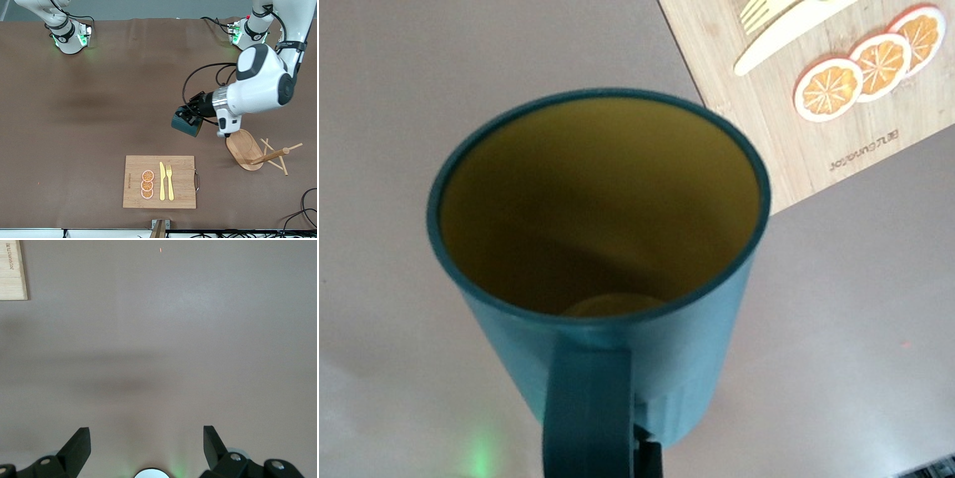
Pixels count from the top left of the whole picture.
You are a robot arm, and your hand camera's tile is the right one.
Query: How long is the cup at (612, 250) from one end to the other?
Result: about 10.4 centimeters
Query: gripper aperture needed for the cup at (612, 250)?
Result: about 7.1 centimeters
